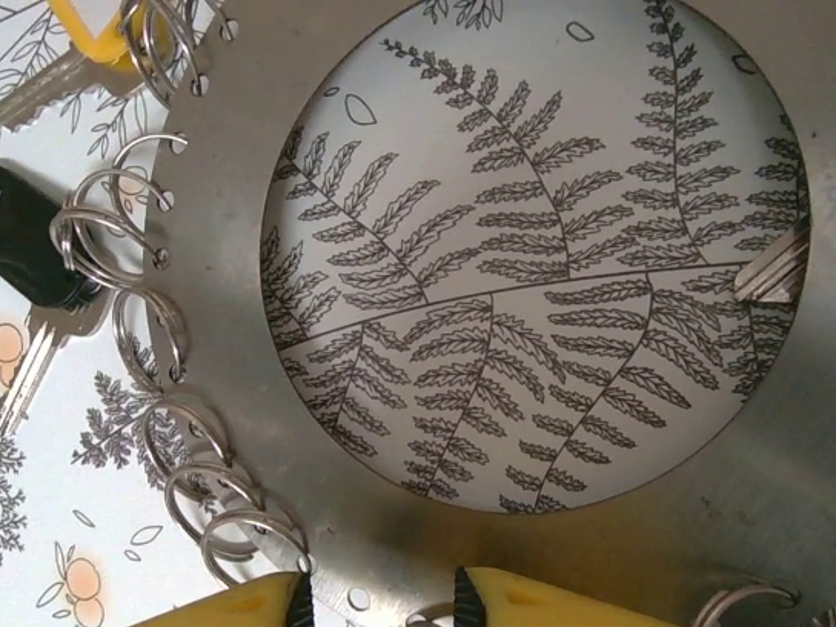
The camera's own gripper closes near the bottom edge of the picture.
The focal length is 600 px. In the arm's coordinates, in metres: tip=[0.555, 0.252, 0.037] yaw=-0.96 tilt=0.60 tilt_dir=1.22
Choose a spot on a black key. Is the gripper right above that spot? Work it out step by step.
Black key: pixel (11, 232)
Where the gripper would land: (412, 571)
Offset right in the image ~ -0.092 m
Offset up in the image ~ 0.071 m
Image right, in the arm's axes = (cos(yaw), sin(yaw)) = (cos(-0.96), sin(-0.96)) = (0.574, -0.819)
Image up, in the arm's axes = (-sin(yaw), cos(yaw)) = (0.819, 0.574)
Move = offset right * image right + offset up * image up = -0.092 * (0.574, -0.819) + 0.071 * (0.819, 0.574) = (0.005, 0.116) m
Goal = tip + move = (0.555, 0.252) + (0.005, 0.116) = (0.560, 0.368) m
Length of the move = sqrt(0.005**2 + 0.116**2) = 0.116 m
Lined up (within 0.02 m)? 0.116 >= 0.02, so no
